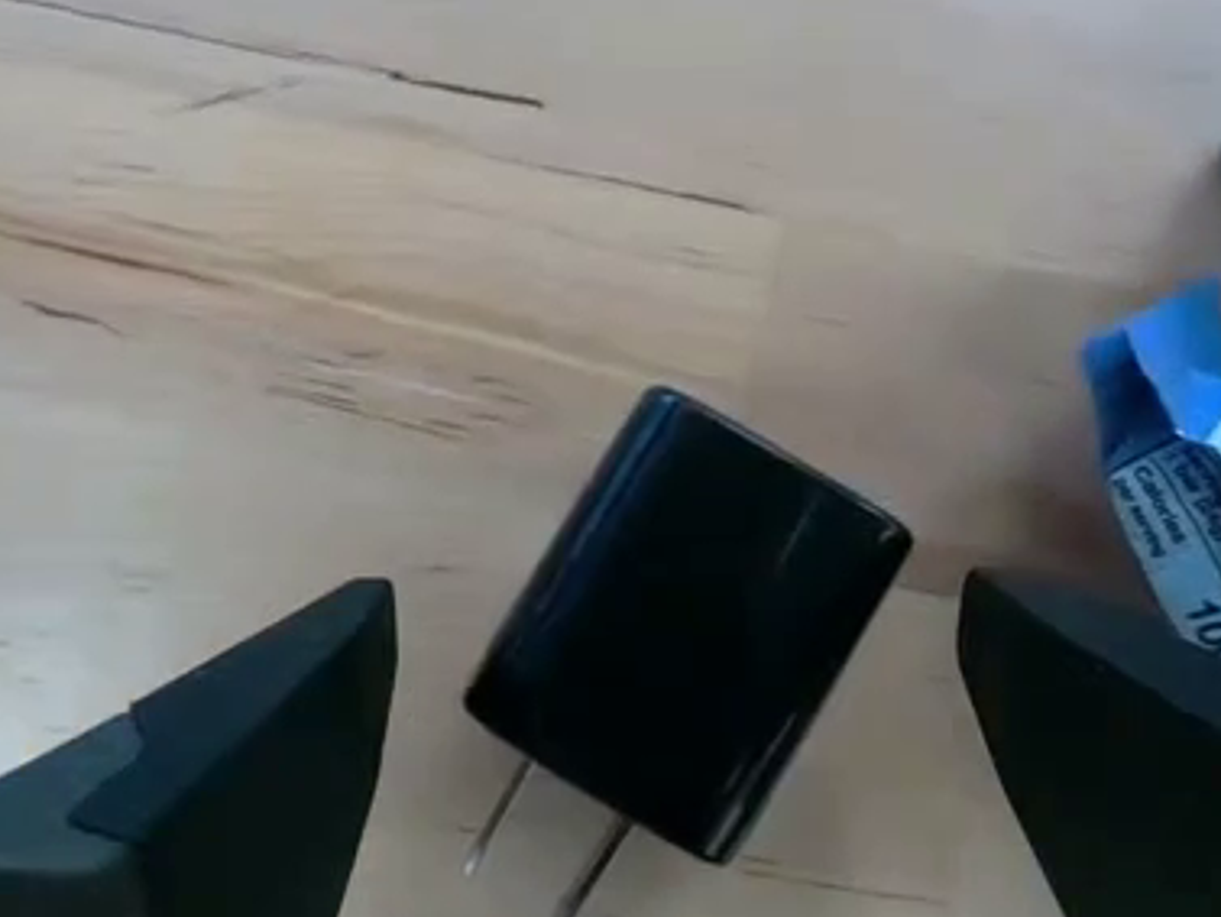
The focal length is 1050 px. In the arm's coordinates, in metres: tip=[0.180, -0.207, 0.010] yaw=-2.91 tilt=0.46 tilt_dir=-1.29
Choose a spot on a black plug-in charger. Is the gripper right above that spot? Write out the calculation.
Black plug-in charger: at (688, 626)
Where the gripper would land: (693, 621)
Gap right in the image: about -0.001 m
Gap up in the image: about 0.000 m
Image right, in the arm's axes = (cos(yaw), sin(yaw)) = (cos(-2.91), sin(-2.91)) = (-0.973, -0.230)
Image up, in the arm's axes = (-sin(yaw), cos(yaw)) = (0.230, -0.973)
Move = gap right * image right + gap up * image up = -0.001 * (-0.973, -0.230) + 0.000 * (0.230, -0.973) = (0.001, 0.000) m
New position = tip + move = (0.180, -0.207) + (0.001, 0.000) = (0.181, -0.207) m
Distance to move = sqrt(0.001^2 + 0.000^2) = 0.001 m
Lined up (within 0.02 m)? 0.001 < 0.02, so yes
